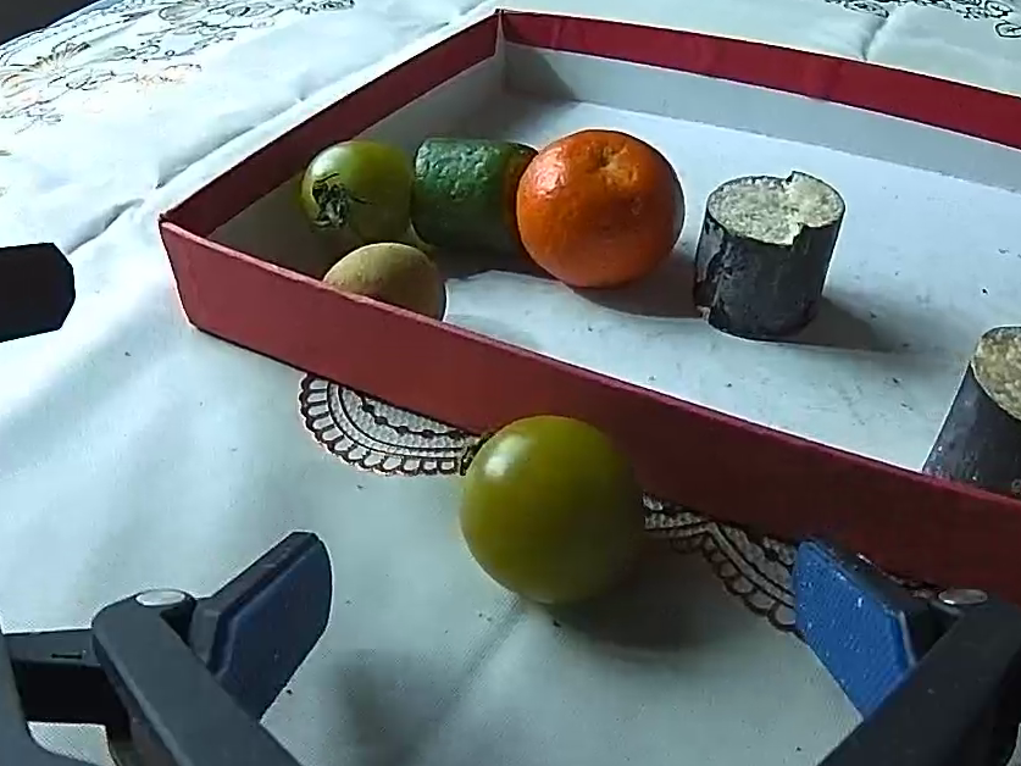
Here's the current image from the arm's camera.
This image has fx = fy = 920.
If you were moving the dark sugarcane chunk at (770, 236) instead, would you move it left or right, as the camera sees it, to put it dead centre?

left

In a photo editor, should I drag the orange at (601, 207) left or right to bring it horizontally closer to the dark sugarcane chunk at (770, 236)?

right

